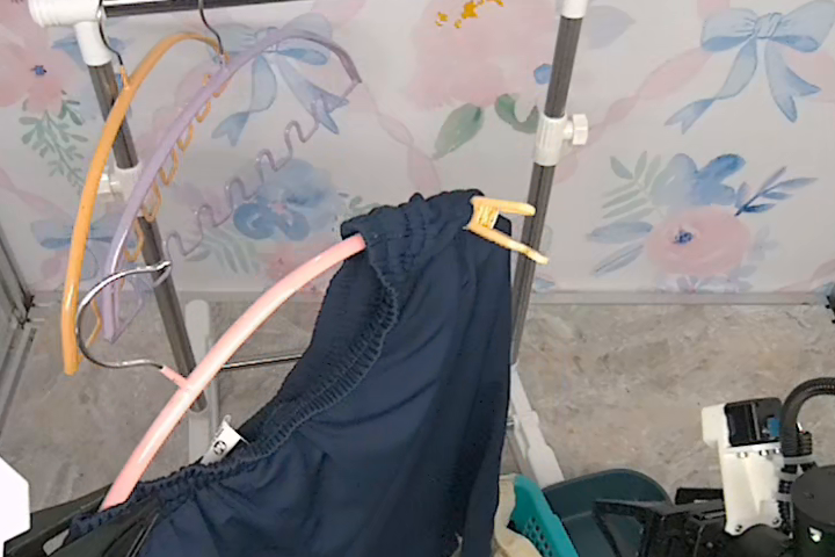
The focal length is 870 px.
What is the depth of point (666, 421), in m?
1.105
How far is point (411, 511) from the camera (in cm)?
85.7
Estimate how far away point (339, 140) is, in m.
1.073
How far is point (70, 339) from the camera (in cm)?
67.5
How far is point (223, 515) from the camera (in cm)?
50.8
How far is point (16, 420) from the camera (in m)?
1.113
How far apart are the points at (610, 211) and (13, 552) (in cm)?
94.8
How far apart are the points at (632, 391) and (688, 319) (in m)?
0.166
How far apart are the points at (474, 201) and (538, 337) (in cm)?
69.9
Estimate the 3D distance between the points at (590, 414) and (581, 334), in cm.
14.1
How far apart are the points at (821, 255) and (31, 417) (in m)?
1.101
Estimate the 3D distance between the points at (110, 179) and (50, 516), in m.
0.430
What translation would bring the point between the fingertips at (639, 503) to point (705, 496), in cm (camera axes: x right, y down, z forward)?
5.3, -0.6, -0.2
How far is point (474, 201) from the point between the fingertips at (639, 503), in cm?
31.0
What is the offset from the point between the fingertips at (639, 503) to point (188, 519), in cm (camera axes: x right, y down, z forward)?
-31.7, -1.8, -20.4
